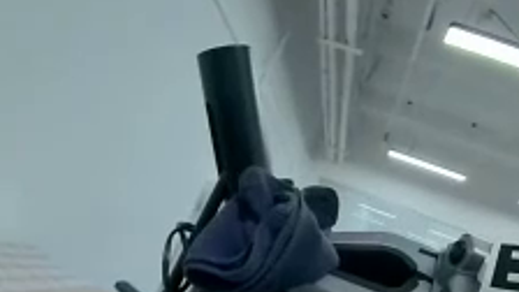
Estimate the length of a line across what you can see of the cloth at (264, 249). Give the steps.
Real size: about 7.3 cm
Edges: (215, 213), (306, 281)
Size in the image = sqrt((306 - 215)^2 + (281 - 213)^2) = 114 px
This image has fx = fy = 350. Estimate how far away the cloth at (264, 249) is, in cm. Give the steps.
Distance from the camera = focal length * real size / size in the image = 350 * 7.3 / 114 = 22.4 cm
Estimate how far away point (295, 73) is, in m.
3.56
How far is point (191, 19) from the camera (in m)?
1.68
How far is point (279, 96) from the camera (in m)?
3.32
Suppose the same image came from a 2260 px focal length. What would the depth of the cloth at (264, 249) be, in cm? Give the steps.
Distance from the camera = focal length * real size / size in the image = 2260 * 7.3 / 114 = 144.7 cm
